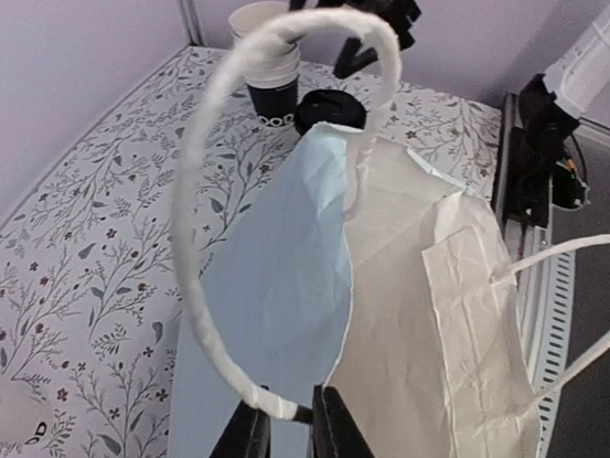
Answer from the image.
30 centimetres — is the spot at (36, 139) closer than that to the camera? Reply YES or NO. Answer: NO
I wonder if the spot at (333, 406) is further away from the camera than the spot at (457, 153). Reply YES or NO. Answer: NO
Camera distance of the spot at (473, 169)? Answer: 51.8 centimetres
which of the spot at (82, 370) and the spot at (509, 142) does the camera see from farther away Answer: the spot at (509, 142)
